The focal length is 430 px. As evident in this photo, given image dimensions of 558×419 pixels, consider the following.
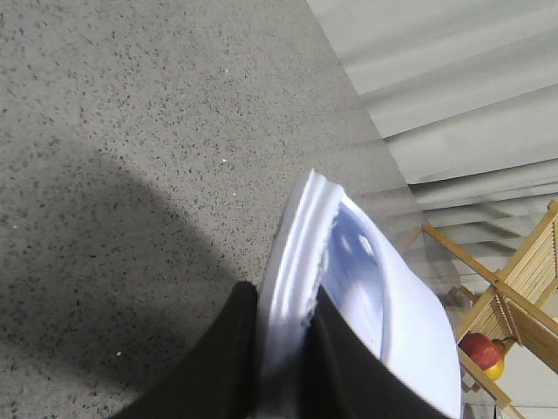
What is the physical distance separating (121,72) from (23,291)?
0.134m

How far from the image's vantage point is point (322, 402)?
7.7 centimetres

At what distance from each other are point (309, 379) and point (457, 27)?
2.016 ft

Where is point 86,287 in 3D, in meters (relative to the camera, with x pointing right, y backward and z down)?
(-0.094, -0.211, 0.046)

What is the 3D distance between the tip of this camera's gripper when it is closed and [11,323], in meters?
0.127

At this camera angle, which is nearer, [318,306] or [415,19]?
[318,306]

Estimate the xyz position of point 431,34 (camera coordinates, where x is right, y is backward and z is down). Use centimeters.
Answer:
(21.2, -60.8, -22.1)

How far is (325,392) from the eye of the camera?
7.4 cm

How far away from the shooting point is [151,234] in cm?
25.3

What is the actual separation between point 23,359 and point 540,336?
957 mm

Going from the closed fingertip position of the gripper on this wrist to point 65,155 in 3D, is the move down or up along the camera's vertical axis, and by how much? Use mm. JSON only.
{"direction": "up", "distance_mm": 51}

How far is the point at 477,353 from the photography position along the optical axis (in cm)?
85.7

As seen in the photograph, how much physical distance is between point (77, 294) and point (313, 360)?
157 mm

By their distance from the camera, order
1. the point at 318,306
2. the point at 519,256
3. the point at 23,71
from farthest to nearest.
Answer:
1. the point at 519,256
2. the point at 23,71
3. the point at 318,306

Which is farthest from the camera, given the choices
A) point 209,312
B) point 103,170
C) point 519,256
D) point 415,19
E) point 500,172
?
point 500,172

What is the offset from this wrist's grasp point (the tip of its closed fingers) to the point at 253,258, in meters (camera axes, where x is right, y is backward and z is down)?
(-0.021, -0.229, 0.020)

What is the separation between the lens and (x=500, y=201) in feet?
3.353

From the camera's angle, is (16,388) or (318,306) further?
(16,388)

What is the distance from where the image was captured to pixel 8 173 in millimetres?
187

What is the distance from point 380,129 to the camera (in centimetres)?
78.7

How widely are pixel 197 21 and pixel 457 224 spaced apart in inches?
38.25

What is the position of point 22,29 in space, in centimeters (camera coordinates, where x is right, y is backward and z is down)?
(-12.1, -20.4, -7.7)

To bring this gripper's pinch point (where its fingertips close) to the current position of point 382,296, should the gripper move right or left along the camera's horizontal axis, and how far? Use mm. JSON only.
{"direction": "right", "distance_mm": 34}

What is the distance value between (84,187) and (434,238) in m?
0.899

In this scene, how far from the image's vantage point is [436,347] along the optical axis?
13.7 cm

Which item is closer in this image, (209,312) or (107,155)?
(107,155)

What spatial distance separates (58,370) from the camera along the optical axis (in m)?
0.192
